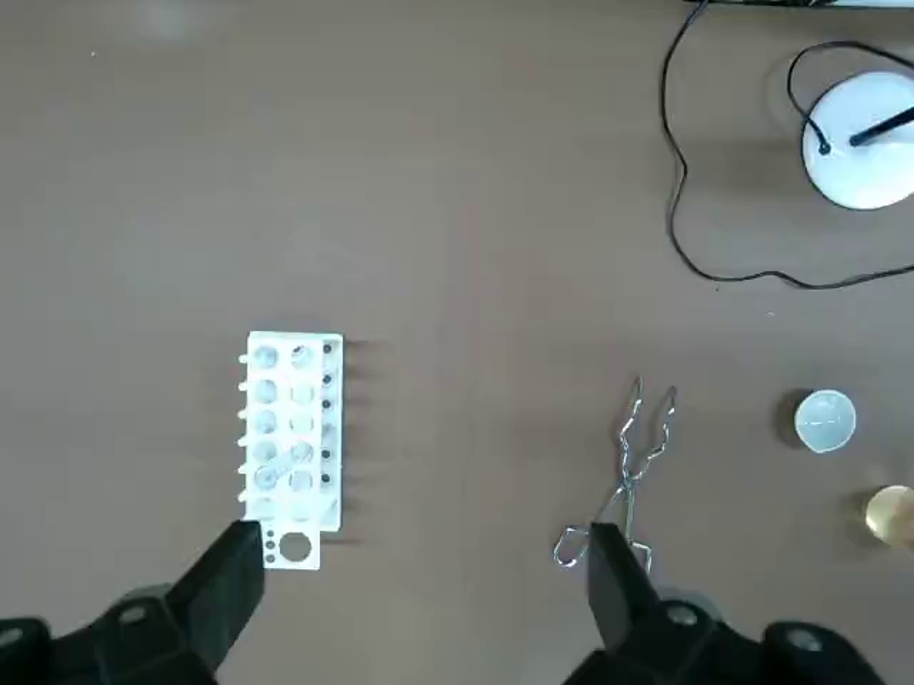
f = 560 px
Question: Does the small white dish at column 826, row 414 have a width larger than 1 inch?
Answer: yes

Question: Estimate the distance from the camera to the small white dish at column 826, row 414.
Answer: approx. 23.3 inches

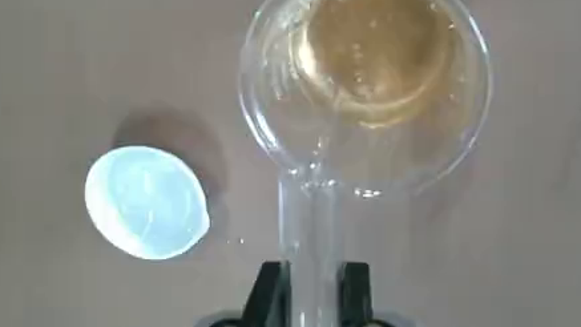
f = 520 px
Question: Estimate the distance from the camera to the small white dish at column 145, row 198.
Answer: approx. 10.8 inches

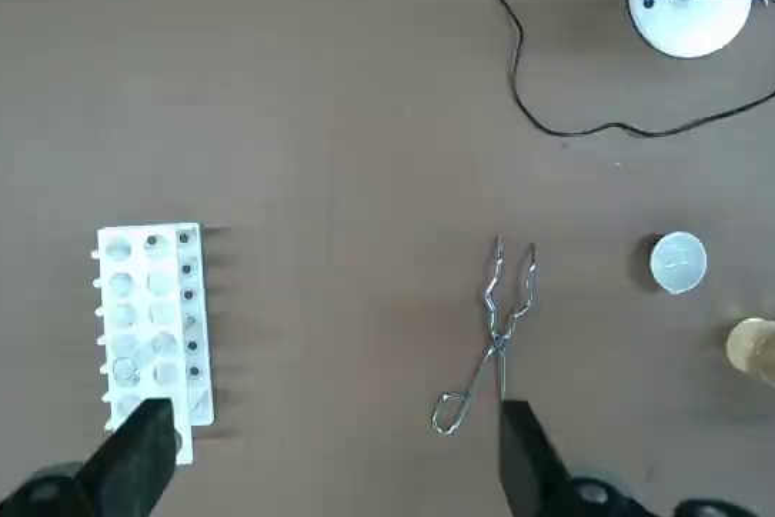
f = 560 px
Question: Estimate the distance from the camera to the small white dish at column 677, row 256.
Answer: approx. 24.1 inches

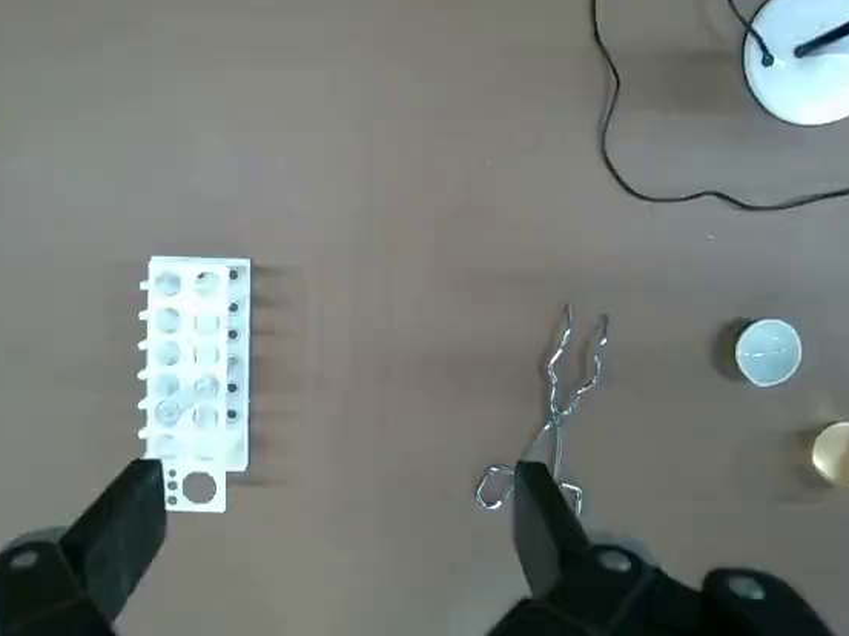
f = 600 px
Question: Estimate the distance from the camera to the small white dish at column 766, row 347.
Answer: approx. 23.3 inches

